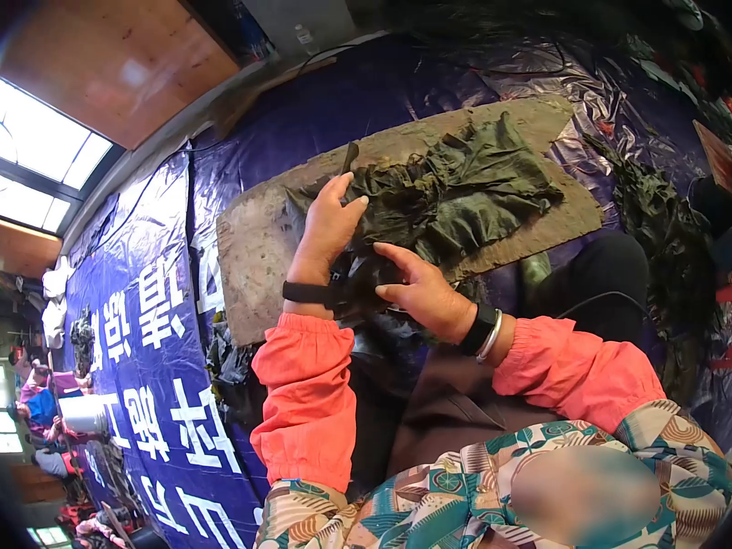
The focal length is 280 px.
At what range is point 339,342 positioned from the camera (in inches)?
12.48

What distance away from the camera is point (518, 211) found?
388 millimetres

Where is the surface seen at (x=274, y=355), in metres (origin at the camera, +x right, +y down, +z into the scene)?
(-0.102, 0.090, 0.292)

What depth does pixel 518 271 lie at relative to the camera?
724 millimetres

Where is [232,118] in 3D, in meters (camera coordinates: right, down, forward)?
(-0.701, -0.806, 1.179)

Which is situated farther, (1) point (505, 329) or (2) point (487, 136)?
(2) point (487, 136)

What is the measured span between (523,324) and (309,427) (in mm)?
260

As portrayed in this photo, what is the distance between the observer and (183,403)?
38.08 inches

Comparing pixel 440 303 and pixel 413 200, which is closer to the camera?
pixel 440 303

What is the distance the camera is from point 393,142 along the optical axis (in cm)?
45.8

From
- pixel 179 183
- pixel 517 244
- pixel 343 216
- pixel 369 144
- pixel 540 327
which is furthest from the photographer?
pixel 179 183

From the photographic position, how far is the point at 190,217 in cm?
110.9

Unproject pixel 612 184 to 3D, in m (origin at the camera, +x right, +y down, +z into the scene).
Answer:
(0.869, -0.322, 0.668)

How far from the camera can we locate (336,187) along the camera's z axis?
0.36 m

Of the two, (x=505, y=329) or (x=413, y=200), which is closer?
(x=505, y=329)

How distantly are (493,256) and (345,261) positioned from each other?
223mm

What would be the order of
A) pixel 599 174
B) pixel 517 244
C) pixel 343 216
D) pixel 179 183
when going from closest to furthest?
pixel 343 216
pixel 517 244
pixel 599 174
pixel 179 183

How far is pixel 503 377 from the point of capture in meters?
0.29

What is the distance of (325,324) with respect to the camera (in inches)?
12.58

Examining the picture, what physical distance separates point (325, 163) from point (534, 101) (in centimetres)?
44.4

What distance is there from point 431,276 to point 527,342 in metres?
0.14

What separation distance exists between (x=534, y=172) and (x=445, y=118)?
188 mm

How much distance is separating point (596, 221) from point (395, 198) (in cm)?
35.5
